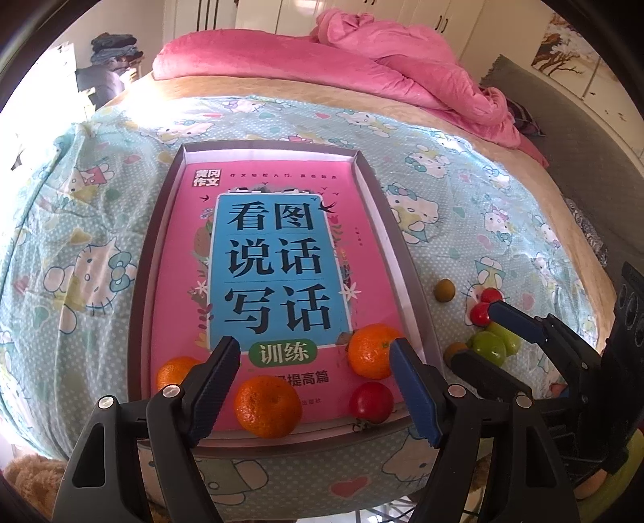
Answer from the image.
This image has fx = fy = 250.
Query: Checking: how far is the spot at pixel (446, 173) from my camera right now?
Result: 392 mm
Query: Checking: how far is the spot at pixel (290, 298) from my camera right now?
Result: 200 mm
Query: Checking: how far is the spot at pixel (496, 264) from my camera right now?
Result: 300 mm
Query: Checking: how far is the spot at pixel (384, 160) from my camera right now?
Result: 361 mm
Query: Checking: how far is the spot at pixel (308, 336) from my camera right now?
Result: 188 mm
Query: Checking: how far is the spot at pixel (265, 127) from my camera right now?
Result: 338 mm
